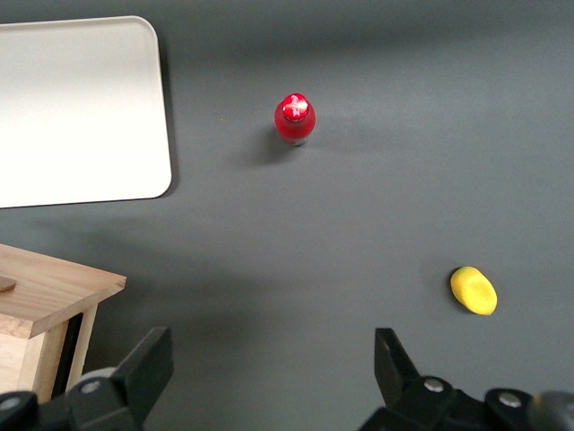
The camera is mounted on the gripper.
(1) distance camera the surface at (194, 179)
Solution: Around 55.1 cm
(2) What's the range from the camera to the surface at (371, 241)?
Solution: Around 56.4 cm
(3) does the surface at (273, 94) sit further than 80 cm away from the lens
Solution: No
(4) Which object has the greater depth, the surface at (306, 264) or the surface at (150, 341)?
Solution: The surface at (306, 264)
(5) How far into the scene is the surface at (424, 206), counting from the camera?
Solution: Around 55.9 cm
(6) How far does the surface at (372, 19) lie from the point of view of this shot?
Solution: Around 53.1 cm
